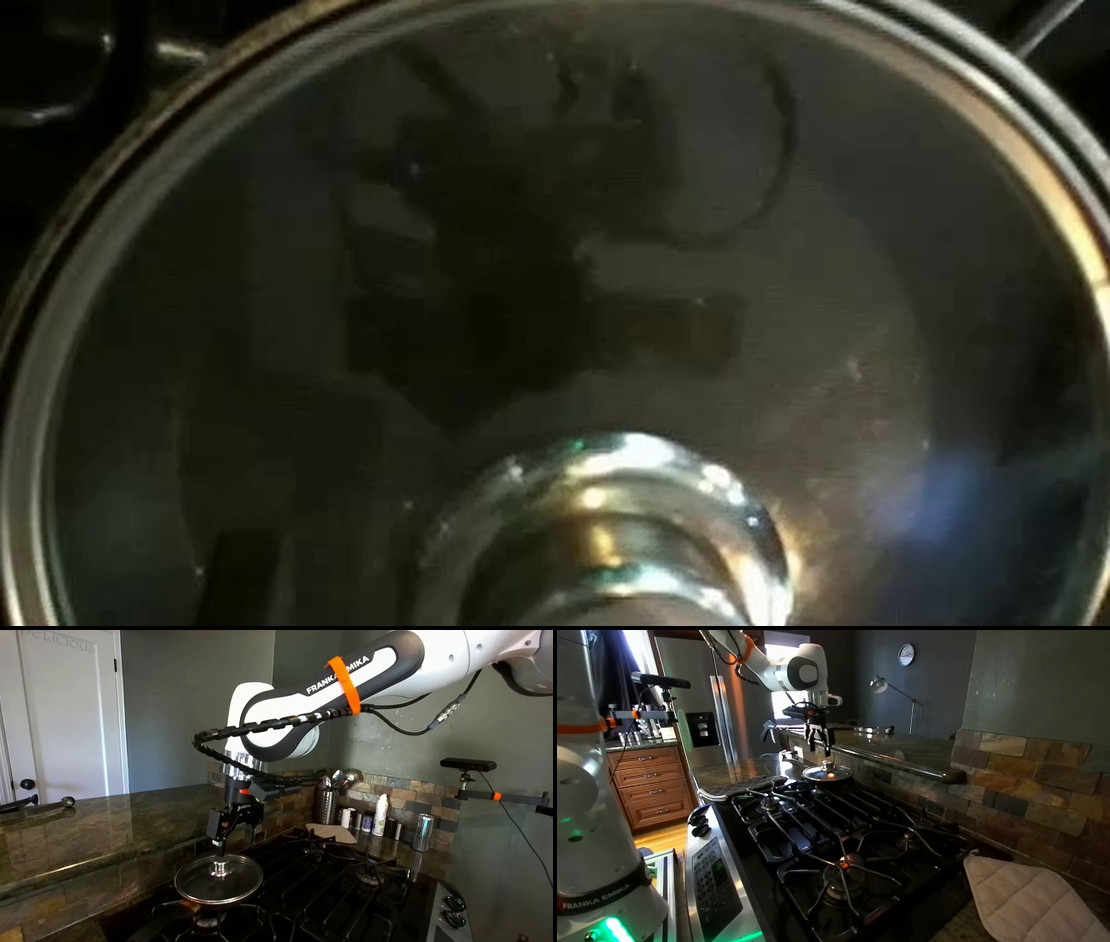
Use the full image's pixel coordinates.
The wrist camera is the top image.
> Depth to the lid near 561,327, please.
around 0.254 m
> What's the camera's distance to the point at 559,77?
around 0.232 m
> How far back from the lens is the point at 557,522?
around 0.219 m
